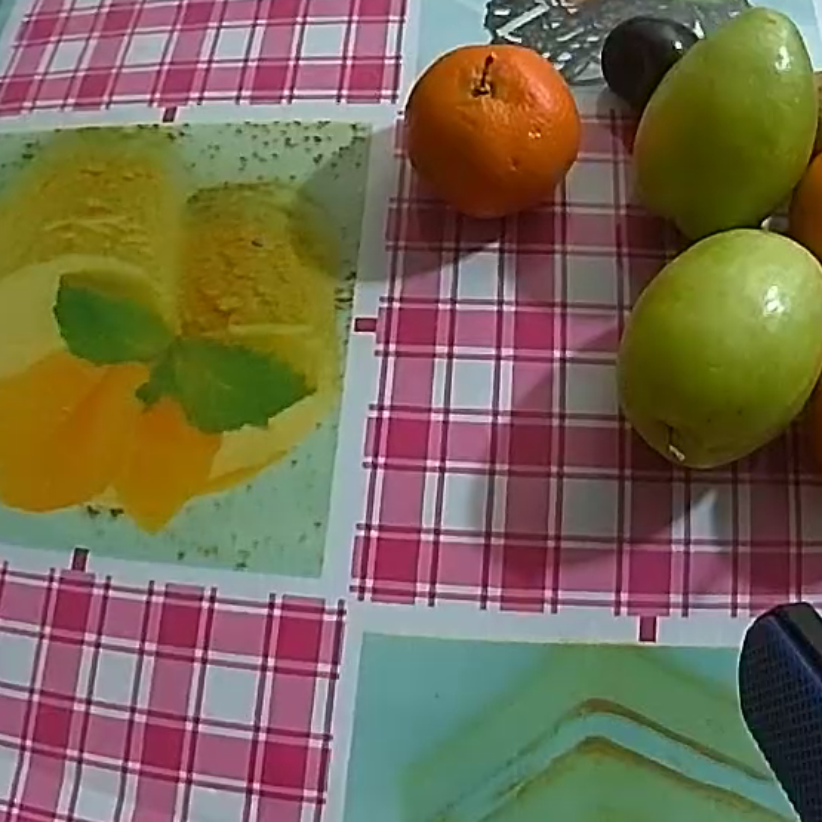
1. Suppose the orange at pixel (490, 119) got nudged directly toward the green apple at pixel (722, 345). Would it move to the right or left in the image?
right
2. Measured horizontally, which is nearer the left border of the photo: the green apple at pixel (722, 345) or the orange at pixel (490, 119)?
the orange
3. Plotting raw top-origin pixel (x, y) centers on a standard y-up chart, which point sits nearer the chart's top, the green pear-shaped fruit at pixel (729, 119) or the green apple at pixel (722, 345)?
the green apple
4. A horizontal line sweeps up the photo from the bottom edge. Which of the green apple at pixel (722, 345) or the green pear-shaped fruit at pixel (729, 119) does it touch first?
the green apple
